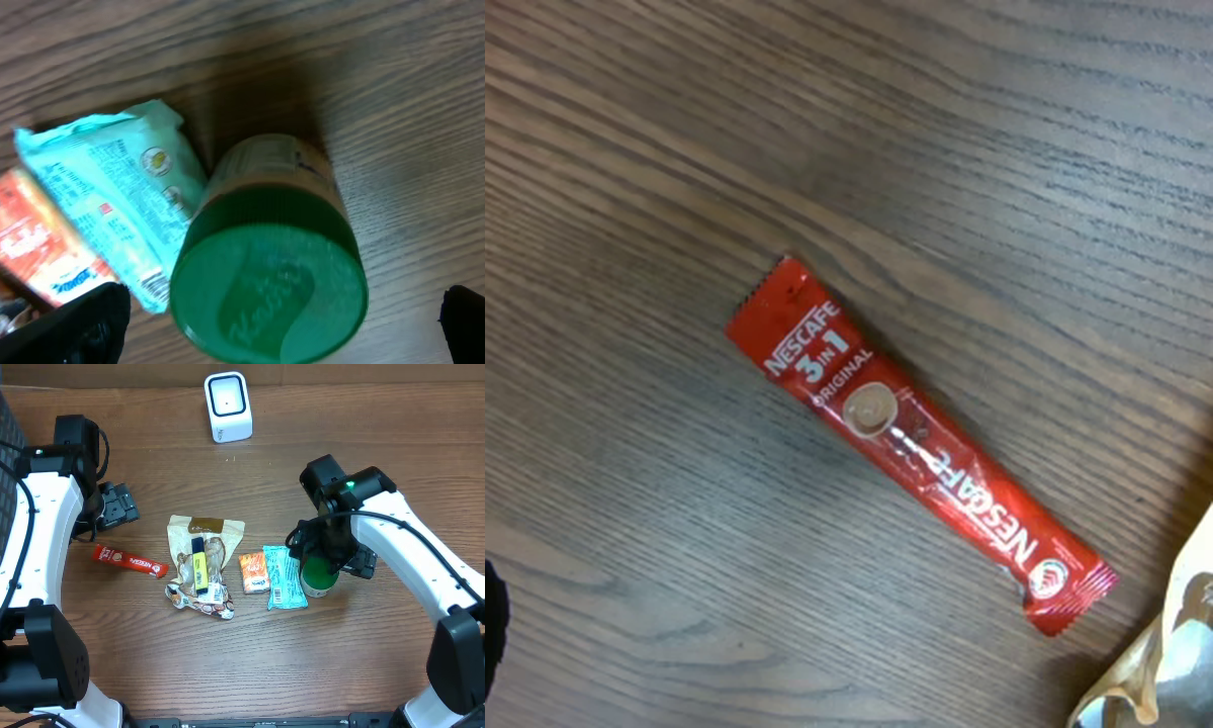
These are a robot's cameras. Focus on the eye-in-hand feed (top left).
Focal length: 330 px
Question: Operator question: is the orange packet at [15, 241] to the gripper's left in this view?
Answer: Yep.

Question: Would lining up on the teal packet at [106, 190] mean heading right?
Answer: Nope.

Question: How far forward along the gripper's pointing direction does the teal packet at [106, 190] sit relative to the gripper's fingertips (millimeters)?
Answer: 63 mm.

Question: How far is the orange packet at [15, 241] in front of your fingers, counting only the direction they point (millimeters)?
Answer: 63 mm.

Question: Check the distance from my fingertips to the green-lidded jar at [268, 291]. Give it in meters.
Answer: 0.012 m.

